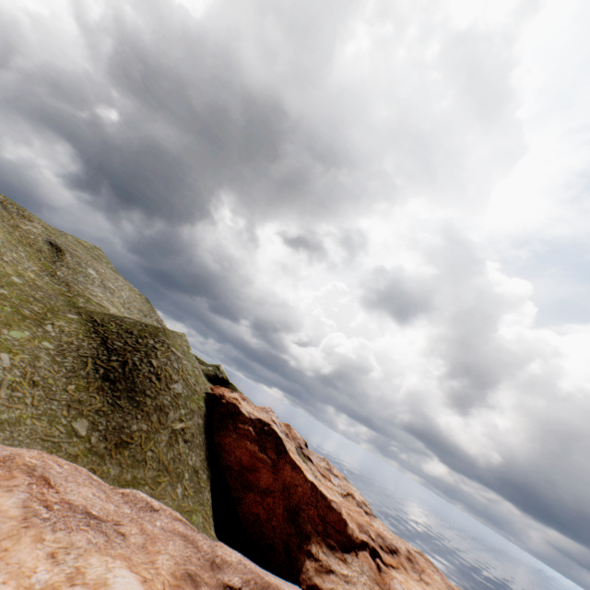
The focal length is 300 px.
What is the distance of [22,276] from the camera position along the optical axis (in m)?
35.5

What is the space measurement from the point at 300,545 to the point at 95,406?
24.0m

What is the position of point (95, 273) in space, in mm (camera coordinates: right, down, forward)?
(-38606, -4191, 57062)

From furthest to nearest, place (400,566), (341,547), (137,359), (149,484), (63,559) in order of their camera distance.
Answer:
(400,566)
(341,547)
(137,359)
(149,484)
(63,559)

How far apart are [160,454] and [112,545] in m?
11.0

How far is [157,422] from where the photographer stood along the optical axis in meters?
28.0

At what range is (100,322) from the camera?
34.8m

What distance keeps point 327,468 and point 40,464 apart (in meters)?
47.1

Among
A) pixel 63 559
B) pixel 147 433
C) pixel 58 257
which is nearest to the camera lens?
pixel 63 559

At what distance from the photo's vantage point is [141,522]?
18.2 meters

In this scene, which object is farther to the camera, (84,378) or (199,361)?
(199,361)

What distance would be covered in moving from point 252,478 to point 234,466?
234 cm

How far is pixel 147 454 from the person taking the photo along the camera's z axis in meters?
25.0

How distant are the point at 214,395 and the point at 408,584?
103ft

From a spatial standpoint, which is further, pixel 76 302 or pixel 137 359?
pixel 76 302

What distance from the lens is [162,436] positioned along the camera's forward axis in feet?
90.4

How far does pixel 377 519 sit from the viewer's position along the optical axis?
165 feet

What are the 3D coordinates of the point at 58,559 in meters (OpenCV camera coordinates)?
(-10.60, 11.83, 13.22)

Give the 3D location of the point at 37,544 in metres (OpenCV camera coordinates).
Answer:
(-11.52, 11.15, 13.19)

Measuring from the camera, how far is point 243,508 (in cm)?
3086

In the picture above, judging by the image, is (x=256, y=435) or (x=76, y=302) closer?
(x=256, y=435)

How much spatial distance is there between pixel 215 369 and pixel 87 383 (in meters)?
33.9

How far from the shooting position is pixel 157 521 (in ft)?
62.7
